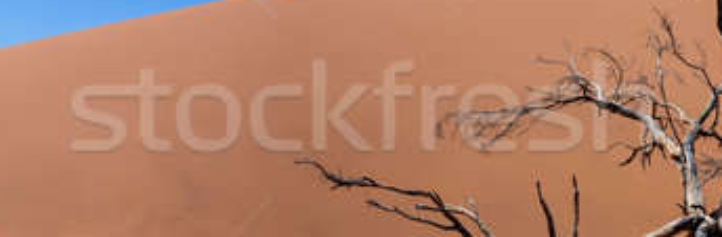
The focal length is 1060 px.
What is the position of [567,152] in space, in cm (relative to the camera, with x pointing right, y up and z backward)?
(458, -74, -2346)

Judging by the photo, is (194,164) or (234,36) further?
(234,36)

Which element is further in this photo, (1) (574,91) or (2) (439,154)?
(2) (439,154)

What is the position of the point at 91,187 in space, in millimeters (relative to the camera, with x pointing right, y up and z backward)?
(-5854, -1502, -22983)

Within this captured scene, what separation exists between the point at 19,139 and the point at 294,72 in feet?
22.8

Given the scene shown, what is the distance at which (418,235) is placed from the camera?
20412 mm

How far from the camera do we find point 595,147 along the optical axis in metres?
23.7

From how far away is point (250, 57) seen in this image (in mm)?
28752

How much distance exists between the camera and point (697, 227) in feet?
37.4

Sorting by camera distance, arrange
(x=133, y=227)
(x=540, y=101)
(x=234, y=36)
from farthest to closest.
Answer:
(x=234, y=36), (x=133, y=227), (x=540, y=101)

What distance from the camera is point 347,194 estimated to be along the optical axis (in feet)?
72.6

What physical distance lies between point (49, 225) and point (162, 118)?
17.2 ft

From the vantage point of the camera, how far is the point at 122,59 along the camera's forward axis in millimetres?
30830

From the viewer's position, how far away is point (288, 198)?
21969 mm

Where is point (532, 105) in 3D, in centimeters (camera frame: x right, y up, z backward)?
(198, 15, -1222)

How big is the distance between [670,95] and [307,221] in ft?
31.0

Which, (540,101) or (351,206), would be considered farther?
(351,206)

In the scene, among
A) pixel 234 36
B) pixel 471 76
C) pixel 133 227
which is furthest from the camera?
pixel 234 36

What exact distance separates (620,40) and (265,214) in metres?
11.3

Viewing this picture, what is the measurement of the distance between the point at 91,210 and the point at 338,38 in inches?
376

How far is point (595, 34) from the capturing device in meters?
27.9

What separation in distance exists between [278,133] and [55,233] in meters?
5.69

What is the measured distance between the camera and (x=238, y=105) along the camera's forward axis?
2606 centimetres
